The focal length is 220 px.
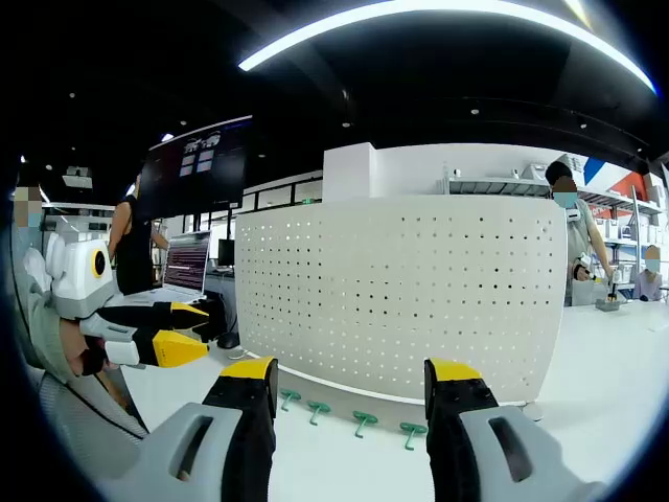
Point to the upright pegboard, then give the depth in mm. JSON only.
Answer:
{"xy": [397, 294], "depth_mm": 352}

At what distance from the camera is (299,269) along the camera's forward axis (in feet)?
1.421

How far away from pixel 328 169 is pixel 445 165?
1649 mm

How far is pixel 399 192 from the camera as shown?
282.4cm

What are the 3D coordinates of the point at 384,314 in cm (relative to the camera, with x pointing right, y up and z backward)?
(6.4, -9.6, -36.2)

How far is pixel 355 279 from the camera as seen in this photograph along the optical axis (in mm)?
383

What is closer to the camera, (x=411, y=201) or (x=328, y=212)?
(x=411, y=201)

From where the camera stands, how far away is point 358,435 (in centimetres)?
25.6

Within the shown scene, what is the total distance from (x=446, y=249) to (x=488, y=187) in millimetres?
2424

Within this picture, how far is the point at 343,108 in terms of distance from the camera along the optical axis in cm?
231.6

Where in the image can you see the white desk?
[345,461]

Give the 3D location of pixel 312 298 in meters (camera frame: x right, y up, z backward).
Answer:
(-0.066, -0.080, -0.422)

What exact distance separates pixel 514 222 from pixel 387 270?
8.96 inches

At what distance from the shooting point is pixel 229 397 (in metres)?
0.063

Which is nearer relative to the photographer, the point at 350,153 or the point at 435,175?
the point at 435,175

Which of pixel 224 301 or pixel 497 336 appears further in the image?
pixel 224 301

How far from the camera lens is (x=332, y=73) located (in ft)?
5.780

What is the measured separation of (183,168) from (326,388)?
34.14 inches

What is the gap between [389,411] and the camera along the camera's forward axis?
0.317 meters
